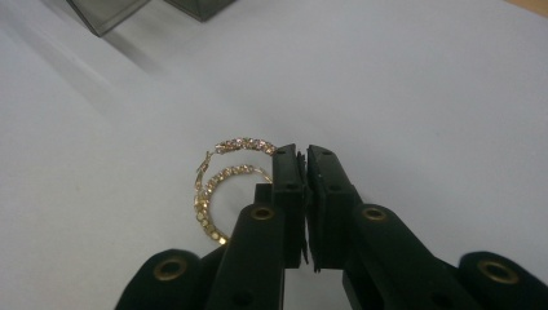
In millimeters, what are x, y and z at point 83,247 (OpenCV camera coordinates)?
(-93, 45, 137)

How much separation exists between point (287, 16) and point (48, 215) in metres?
0.203

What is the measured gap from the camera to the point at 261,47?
0.661ft

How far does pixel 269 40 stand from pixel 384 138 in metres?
0.108

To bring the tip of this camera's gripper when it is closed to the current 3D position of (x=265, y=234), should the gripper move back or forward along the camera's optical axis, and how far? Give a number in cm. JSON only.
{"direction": "back", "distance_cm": 4.6}

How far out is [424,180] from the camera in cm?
15.3

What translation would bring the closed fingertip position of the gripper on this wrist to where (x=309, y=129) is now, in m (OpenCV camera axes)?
(0.013, -0.024, 0.056)

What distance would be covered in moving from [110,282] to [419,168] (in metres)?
0.168

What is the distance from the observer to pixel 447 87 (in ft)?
0.602

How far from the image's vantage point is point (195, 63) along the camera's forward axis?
194mm

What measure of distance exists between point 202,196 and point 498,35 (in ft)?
0.786

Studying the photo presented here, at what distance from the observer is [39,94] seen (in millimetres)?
182

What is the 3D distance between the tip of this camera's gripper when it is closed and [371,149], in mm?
70

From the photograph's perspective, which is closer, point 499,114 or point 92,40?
point 499,114

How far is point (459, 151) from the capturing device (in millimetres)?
161

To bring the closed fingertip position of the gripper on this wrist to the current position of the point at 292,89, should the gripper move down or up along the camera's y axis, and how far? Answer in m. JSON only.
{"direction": "up", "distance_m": 0.051}

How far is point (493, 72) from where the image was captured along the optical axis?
18.9 cm

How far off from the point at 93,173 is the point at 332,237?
0.460 ft

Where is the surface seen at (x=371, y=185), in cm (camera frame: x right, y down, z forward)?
(5.3, 1.6, 15.2)

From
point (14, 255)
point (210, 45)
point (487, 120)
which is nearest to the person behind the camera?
point (14, 255)

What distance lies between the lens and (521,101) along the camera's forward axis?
0.178 meters

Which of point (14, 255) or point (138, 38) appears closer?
point (14, 255)

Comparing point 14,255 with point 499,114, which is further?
point 499,114

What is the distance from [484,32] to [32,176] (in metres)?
0.313

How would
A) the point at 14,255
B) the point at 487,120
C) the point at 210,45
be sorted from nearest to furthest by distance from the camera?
the point at 14,255
the point at 487,120
the point at 210,45

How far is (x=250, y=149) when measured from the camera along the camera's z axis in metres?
0.162

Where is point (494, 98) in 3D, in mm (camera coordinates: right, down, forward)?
(142, -37, 179)
